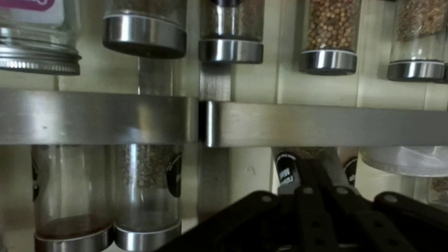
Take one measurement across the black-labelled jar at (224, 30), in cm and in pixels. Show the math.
Physical size ≈ 4.0 cm
Edge pixels: (200, 30), (263, 32)
Apparent size = sqrt((263 - 200)^2 + (32 - 30)^2) = 63 px
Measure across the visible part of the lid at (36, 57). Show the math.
Physical size ≈ 1.2 cm
Edge pixels: (35, 73), (37, 49)
Apparent size = sqrt((37 - 35)^2 + (73 - 49)^2) = 24 px
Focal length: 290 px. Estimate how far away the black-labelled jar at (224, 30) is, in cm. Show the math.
Distance from the camera = focal length * physical size / apparent size = 290 * 4.0 / 63 = 18.4 cm
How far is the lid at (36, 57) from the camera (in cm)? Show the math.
Distance from the camera = focal length * physical size / apparent size = 290 * 1.2 / 24 = 14.5 cm
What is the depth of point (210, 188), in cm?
24.3
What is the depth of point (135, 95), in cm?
14.0
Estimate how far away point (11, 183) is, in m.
0.201
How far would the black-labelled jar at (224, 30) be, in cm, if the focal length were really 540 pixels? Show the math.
Distance from the camera = focal length * physical size / apparent size = 540 * 4.0 / 63 = 34.3 cm
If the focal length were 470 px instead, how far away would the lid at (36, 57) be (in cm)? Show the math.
Distance from the camera = focal length * physical size / apparent size = 470 * 1.2 / 24 = 23.5 cm
